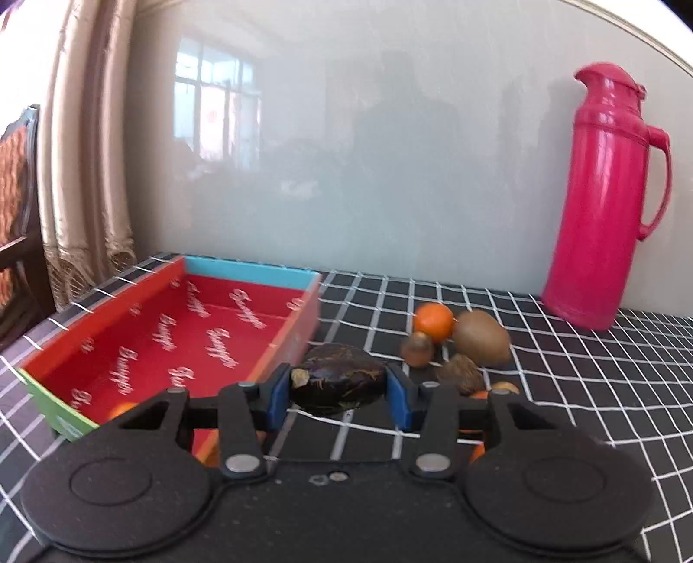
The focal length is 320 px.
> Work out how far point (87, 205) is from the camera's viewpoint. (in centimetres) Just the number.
47.1
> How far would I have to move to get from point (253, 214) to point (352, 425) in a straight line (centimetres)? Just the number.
41.8
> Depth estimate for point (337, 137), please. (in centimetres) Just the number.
45.3
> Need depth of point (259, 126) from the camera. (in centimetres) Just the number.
46.8
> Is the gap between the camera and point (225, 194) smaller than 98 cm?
yes
